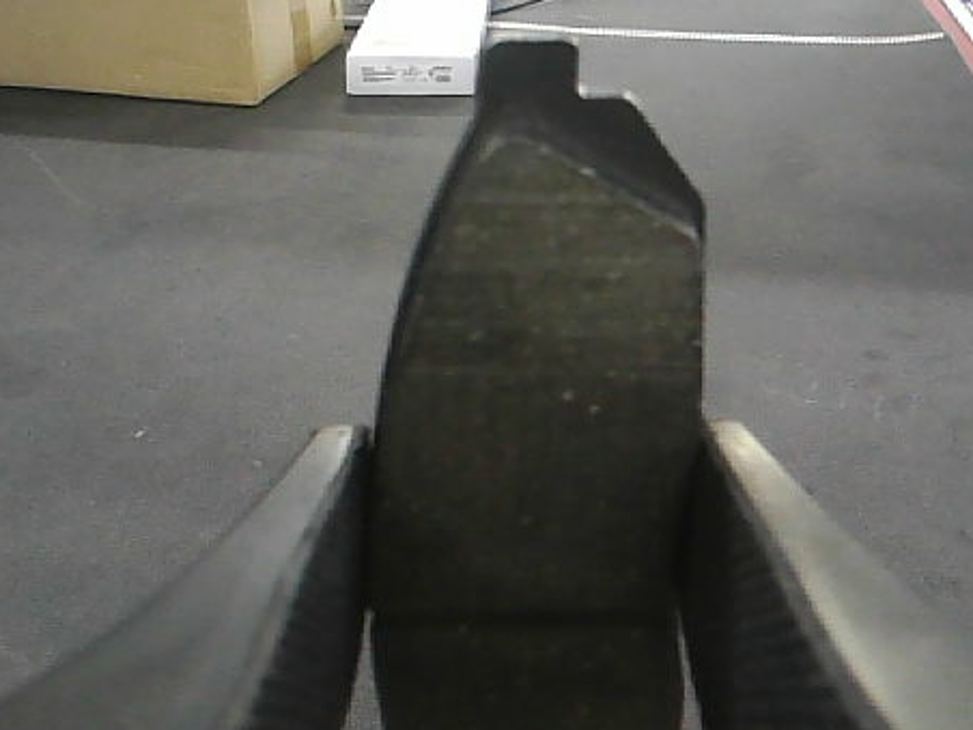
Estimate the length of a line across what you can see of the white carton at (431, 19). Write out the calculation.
True size ≈ 14.3 cm
Opposite edges: (364, 19), (489, 19)
Apparent size = 489 - 364 = 125 px
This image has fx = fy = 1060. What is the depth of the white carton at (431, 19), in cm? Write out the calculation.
Depth = focal length * true size / apparent size = 1060 * 14.3 / 125 = 121.3 cm
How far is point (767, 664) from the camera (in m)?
0.090
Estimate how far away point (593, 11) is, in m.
1.436
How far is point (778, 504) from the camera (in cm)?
9.6
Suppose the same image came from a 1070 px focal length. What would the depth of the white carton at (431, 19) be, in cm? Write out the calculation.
Depth = focal length * true size / apparent size = 1070 * 14.3 / 125 = 122.4 cm
